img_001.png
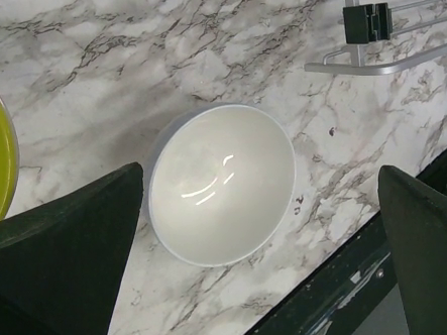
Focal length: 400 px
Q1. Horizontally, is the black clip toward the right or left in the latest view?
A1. right

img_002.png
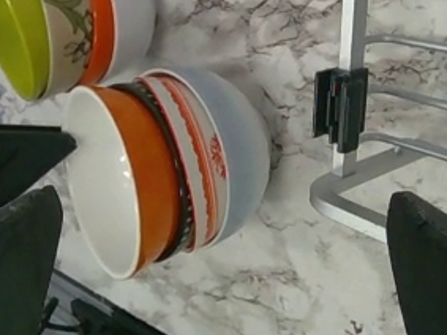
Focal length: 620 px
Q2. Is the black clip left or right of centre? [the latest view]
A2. right

